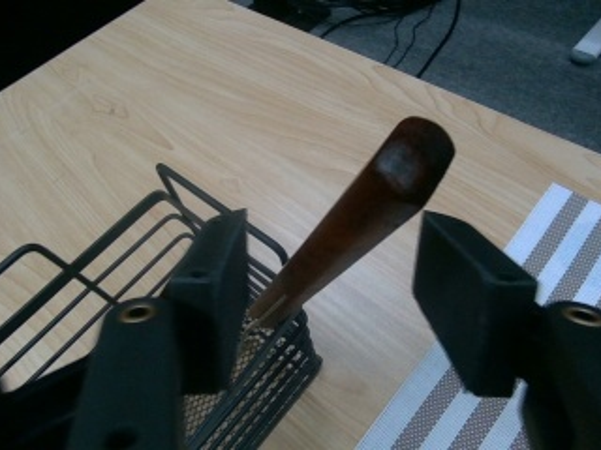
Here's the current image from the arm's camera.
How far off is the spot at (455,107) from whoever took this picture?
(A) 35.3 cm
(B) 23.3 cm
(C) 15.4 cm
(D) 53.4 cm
A
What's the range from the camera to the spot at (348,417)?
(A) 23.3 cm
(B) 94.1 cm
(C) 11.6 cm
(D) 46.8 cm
A
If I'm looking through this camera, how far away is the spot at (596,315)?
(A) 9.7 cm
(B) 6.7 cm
B
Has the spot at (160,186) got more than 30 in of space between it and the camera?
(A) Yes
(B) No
B
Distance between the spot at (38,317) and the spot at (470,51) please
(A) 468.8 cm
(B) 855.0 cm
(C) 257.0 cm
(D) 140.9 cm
D
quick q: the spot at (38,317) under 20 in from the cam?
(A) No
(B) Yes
B
